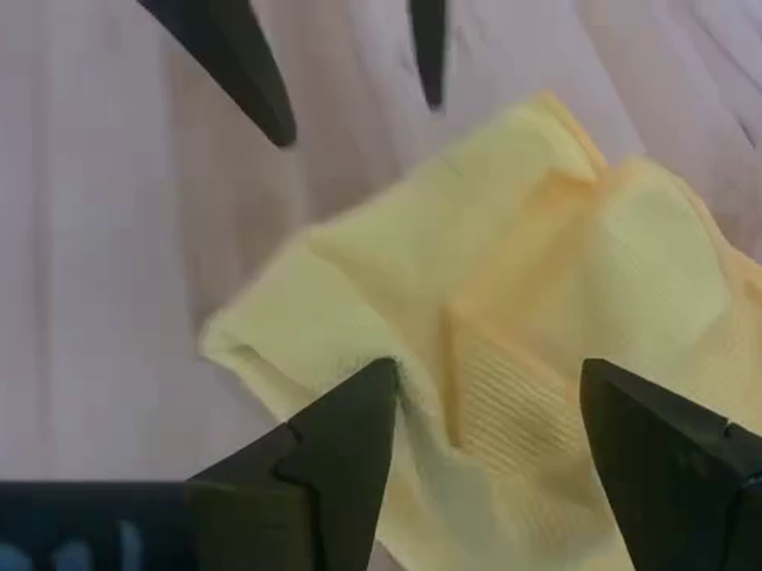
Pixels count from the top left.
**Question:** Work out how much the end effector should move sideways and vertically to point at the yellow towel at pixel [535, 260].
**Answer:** Before approaching the yellow towel, the arm must first move 16 millimeters right and 14 millimeters up.

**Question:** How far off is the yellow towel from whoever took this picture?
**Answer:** Along the camera's viewing axis, the yellow towel is 141 millimeters out.

